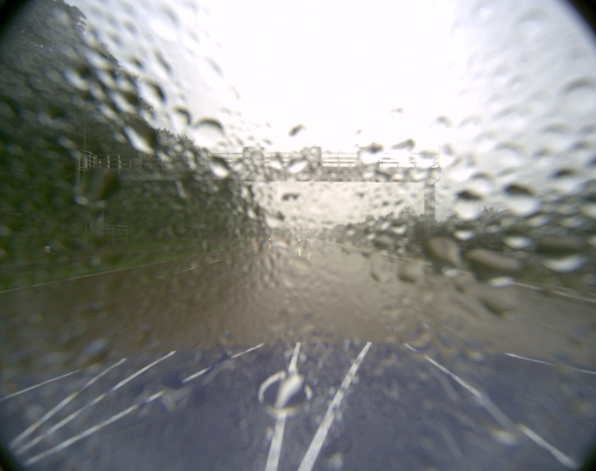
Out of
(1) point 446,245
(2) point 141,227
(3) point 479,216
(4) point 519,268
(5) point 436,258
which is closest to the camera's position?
(4) point 519,268

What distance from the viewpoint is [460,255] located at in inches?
384

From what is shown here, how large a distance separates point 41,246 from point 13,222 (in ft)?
5.53

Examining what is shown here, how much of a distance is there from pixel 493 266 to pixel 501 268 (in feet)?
1.91

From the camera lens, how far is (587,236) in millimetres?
23203

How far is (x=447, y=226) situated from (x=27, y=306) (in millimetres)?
55828

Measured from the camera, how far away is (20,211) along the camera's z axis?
12.0 metres

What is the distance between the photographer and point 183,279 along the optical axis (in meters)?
8.53

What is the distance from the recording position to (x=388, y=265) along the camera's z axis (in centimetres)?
1084

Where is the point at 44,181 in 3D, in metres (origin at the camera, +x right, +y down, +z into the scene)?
(-17.30, -3.81, 14.23)

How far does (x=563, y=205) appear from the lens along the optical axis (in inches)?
1460

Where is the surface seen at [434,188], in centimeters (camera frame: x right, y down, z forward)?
(913, -330, 1410)

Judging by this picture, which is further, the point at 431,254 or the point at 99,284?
the point at 431,254

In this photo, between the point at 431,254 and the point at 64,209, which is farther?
the point at 64,209

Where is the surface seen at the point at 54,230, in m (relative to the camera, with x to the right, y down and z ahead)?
(-15.65, -0.50, 13.38)

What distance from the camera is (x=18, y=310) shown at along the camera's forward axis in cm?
516

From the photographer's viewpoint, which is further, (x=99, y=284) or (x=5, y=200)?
(x=5, y=200)

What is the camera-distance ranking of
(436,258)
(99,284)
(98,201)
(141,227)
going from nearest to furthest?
(99,284), (436,258), (98,201), (141,227)

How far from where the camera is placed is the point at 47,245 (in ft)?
39.2

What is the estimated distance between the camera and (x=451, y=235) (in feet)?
149

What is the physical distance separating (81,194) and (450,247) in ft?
89.4

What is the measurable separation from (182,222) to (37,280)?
64.3 feet

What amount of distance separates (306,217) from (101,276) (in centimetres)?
1170
